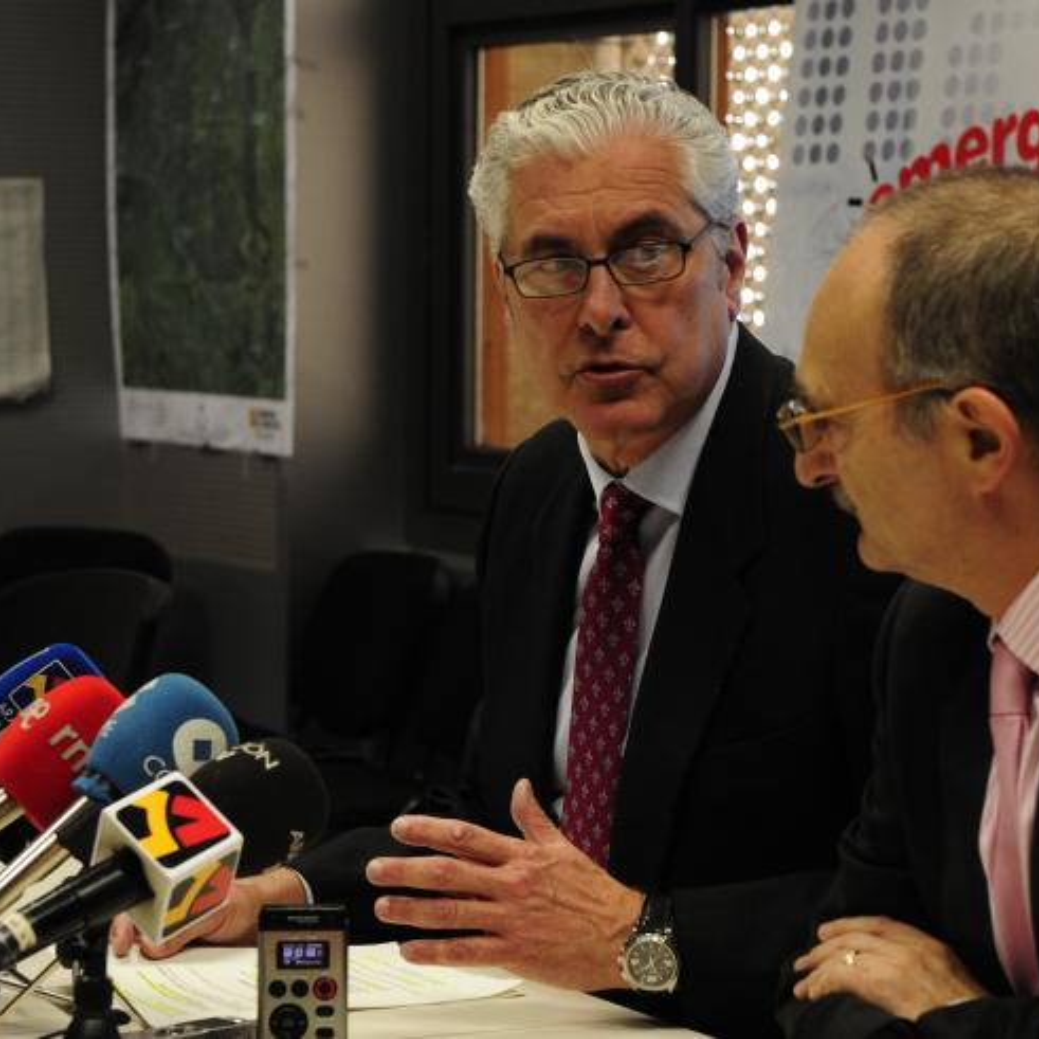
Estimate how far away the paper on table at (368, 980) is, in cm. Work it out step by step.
Edges: (119, 995), (497, 972)
Actual size ≈ 36.4 cm
Size in pixels = sqrt((497 - 119)^2 + (995 - 972)^2) = 379 px
Focal length ≈ 2400 px
Distance = focal length * actual size / size in pixels = 2400 * 36.4 / 379 = 230.5 cm
